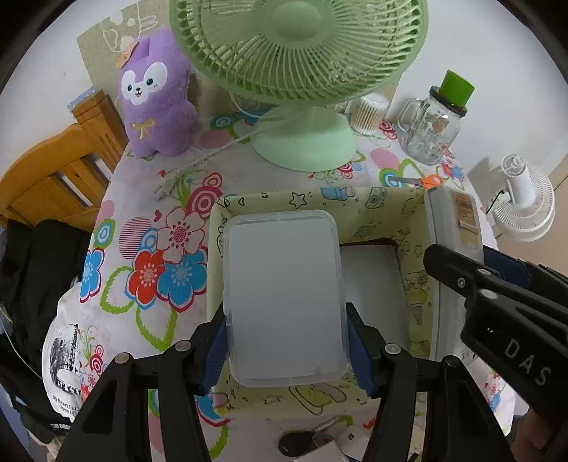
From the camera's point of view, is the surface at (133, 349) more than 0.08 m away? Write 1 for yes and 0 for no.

1

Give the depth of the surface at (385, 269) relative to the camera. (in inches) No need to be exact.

9

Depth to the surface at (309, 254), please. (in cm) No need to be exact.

10

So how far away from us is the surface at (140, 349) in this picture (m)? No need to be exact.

0.19

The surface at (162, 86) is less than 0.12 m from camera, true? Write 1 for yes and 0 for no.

0

